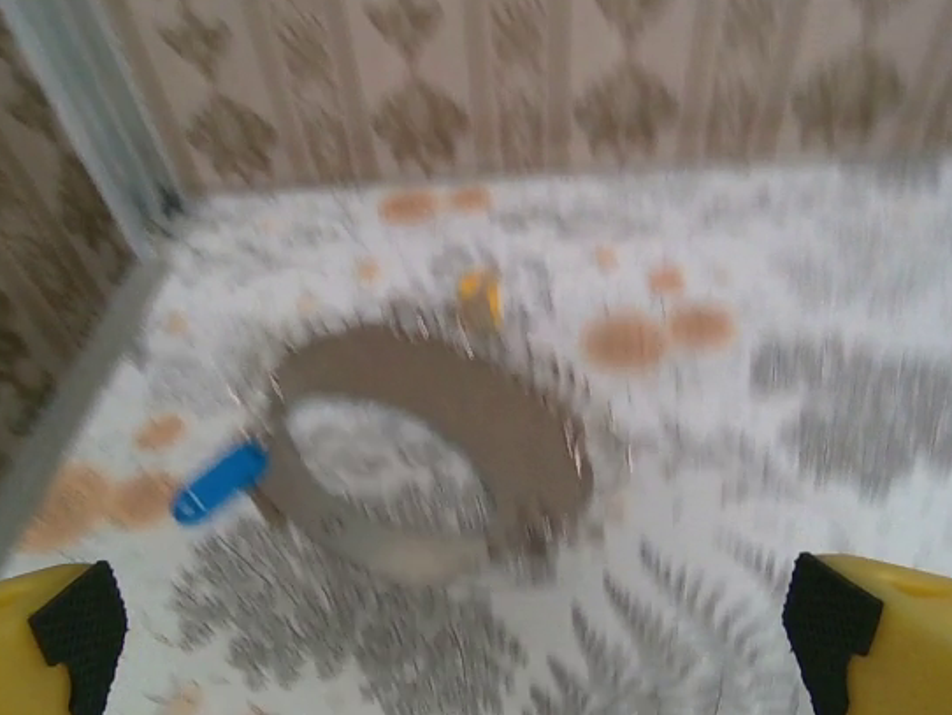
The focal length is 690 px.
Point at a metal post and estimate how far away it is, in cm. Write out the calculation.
Location: (64, 74)
Opposite edges: (43, 89), (118, 47)
Size in the image = √((118 - 43)² + (89 - 47)²) = 86 px
Physical size ≈ 5.7 cm
Depth = focal length · physical size / size in the image = 690 · 5.7 / 86 = 45.7 cm
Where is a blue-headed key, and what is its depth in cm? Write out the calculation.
Location: (218, 480)
Opposite edges: (174, 519), (264, 451)
Size in the image = √((264 - 174)² + (519 - 451)²) = 113 px
Physical size ≈ 4.9 cm
Depth = focal length · physical size / size in the image = 690 · 4.9 / 113 = 29.9 cm
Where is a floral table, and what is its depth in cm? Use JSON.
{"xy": [856, 375], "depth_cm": 31.5}
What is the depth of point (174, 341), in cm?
39.1
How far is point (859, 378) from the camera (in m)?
0.314
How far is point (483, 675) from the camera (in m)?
0.244
